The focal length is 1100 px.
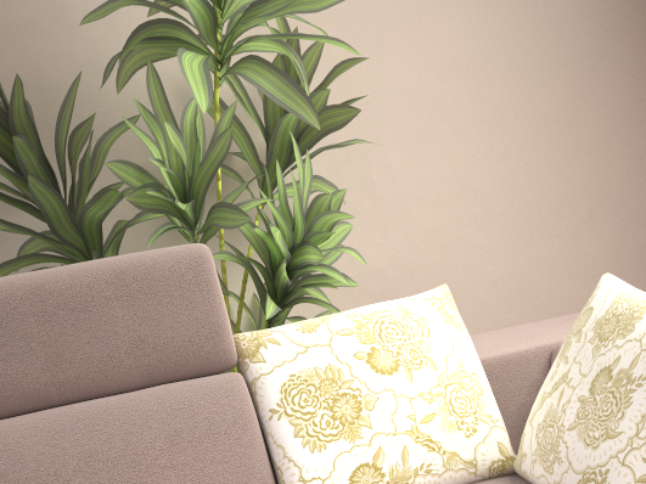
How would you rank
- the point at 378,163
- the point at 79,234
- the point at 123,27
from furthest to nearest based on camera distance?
1. the point at 378,163
2. the point at 123,27
3. the point at 79,234

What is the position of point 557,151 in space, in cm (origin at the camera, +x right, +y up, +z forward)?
(72, 27, 353)

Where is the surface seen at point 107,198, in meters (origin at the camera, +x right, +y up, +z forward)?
(-0.48, 0.09, 2.60)

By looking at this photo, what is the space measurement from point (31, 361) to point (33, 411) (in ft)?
0.34

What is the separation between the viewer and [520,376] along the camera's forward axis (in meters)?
2.51

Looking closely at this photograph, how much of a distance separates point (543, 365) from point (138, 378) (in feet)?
3.02

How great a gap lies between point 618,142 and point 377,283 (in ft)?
2.92

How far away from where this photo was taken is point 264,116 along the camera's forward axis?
9.67ft

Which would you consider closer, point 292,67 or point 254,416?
point 254,416

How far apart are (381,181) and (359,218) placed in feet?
0.40

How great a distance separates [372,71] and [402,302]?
3.62 feet

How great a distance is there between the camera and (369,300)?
339 centimetres

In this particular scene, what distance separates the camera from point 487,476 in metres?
2.27

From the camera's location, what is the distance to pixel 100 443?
2152mm

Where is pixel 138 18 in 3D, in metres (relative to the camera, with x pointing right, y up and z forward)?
(-0.47, 0.55, 3.16)

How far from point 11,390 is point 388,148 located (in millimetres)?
1537

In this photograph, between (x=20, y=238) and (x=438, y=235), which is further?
(x=438, y=235)

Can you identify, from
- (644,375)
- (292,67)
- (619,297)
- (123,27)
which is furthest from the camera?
(123,27)

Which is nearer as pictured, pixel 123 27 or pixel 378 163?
pixel 123 27

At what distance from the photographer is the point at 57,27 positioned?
3100 millimetres

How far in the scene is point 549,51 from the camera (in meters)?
3.50

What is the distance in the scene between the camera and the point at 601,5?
3.54 meters

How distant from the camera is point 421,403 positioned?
225 centimetres
